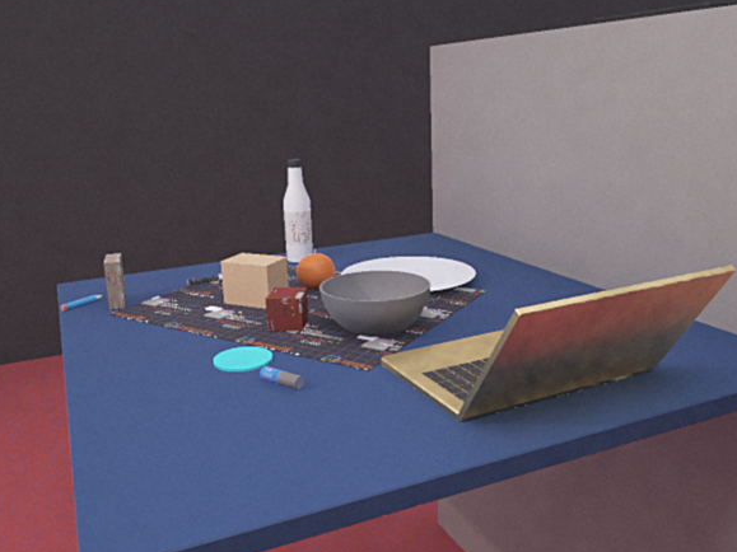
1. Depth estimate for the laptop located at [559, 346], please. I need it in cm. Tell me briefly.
78.8 cm from the camera.
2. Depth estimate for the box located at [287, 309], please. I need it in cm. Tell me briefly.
114.4 cm from the camera.
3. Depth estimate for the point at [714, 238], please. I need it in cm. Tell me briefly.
108.9 cm from the camera.
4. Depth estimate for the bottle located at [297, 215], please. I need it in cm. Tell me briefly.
158.1 cm from the camera.
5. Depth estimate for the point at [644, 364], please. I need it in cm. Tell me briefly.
93.4 cm from the camera.
